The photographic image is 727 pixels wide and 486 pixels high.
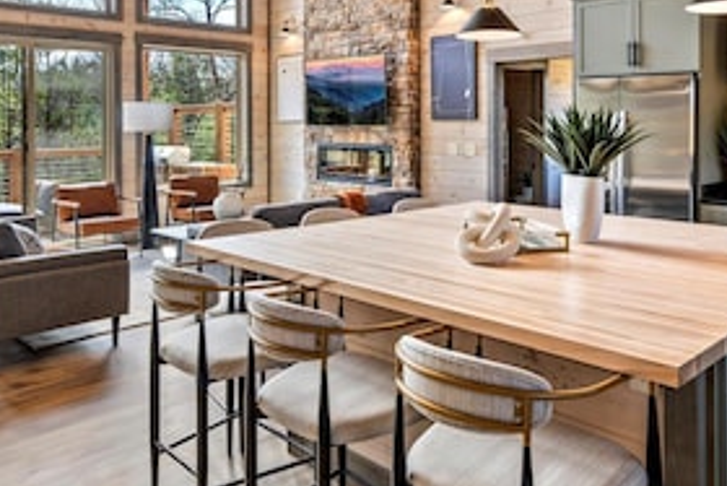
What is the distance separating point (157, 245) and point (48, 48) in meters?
2.31

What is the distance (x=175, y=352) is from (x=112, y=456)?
83 centimetres

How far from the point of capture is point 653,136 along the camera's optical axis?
4428mm

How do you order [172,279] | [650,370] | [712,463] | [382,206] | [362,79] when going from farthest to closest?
[362,79] > [382,206] > [172,279] > [712,463] > [650,370]

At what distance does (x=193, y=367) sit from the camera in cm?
240

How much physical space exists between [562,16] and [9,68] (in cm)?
535

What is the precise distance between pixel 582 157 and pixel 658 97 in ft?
7.66

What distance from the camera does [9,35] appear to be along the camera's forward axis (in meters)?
6.61

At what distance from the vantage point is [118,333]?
14.8 ft

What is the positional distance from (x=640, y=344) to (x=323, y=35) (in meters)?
6.88

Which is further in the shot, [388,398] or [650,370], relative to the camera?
[388,398]

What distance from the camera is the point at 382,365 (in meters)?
2.22

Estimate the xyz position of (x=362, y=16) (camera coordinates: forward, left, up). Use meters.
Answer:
(7.20, 0.00, 2.49)

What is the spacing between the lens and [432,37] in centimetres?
673

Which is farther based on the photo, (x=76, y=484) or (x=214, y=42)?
(x=214, y=42)

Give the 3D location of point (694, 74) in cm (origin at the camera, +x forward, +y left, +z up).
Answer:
(415, -211, 108)

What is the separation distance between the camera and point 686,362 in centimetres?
133

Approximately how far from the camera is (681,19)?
410 centimetres

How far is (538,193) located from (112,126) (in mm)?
4600

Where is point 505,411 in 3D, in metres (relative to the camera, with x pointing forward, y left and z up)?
(1.40, -0.28, -0.31)

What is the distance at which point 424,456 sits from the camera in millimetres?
1690

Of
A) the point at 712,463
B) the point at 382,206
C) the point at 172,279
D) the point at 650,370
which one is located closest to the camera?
the point at 650,370

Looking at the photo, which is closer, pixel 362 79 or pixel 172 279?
pixel 172 279
